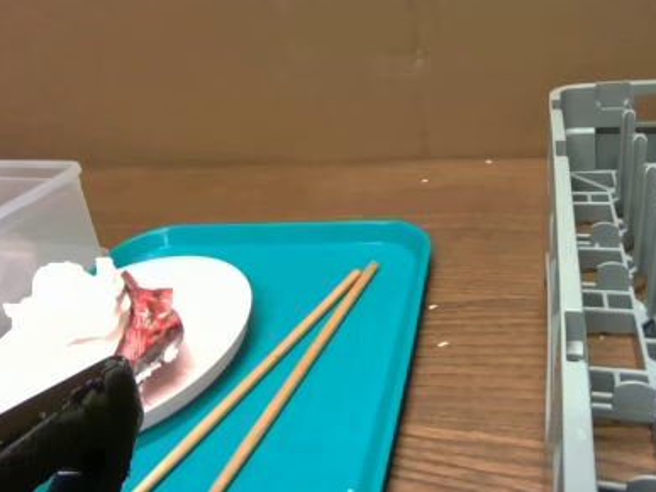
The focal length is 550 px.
To line the gripper up with the plate at x=17, y=372, it needs to move 26.5 cm to the left.
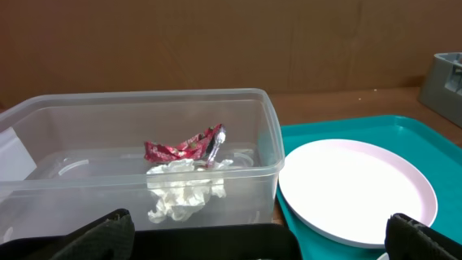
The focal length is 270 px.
To line the gripper up with the red wrapper, it needs to move 8.7 cm to the left.
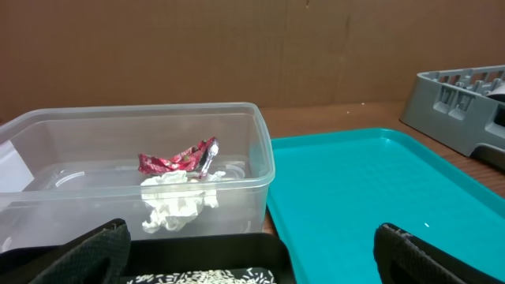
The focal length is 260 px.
To line the gripper up with the white tissue wad at x=176, y=206, it needs to move 6.9 cm to the left.
